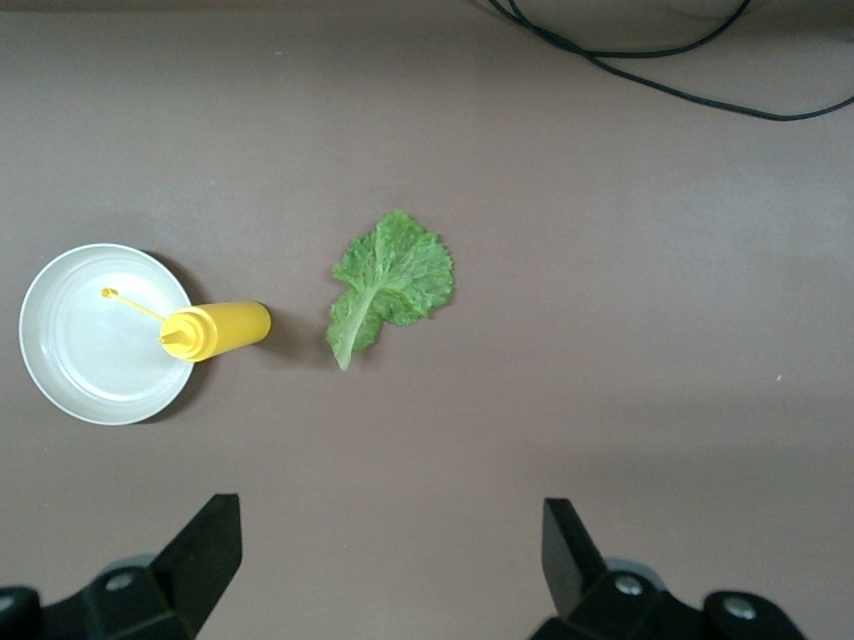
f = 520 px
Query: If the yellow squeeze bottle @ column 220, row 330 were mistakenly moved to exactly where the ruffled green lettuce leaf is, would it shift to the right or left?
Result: Right.
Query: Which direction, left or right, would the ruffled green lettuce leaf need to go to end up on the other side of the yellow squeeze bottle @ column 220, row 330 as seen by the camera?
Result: Left.
